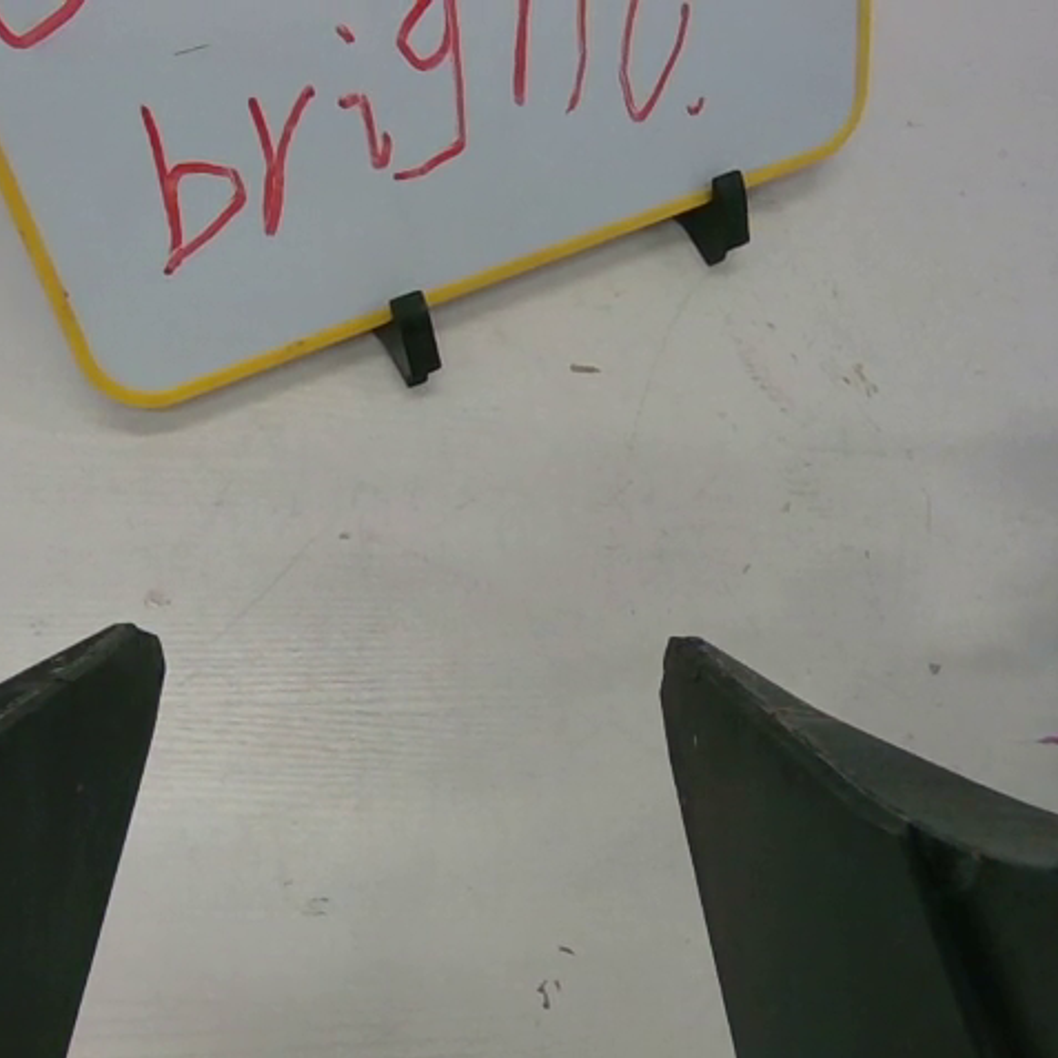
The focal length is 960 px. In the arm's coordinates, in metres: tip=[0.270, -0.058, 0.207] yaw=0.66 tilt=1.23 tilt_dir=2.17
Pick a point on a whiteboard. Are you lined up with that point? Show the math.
Whiteboard: at (276, 165)
Going straight down, the gripper lands at: (329, 776)
Gap right in the picture ≈ -0.032 m
Gap up in the picture ≈ 0.192 m
Picture right, in the arm's axes = (cos(yaw), sin(yaw)) = (cos(0.66), sin(0.66)) = (0.790, 0.613)
Picture up, in the arm's axes = (-sin(yaw), cos(yaw)) = (-0.613, 0.790)
Move = gap right · picture right + gap up · picture up = -0.032 · (0.790, 0.613) + 0.192 · (-0.613, 0.790) = (-0.143, 0.132) m
Goal = tip + move = (0.270, -0.058) + (-0.143, 0.132) = (0.127, 0.074) m
Distance to move = √((-0.143)² + 0.132²) = 0.195 m
Lined up (within 0.02 m)? 0.195 ≥ 0.02, so no
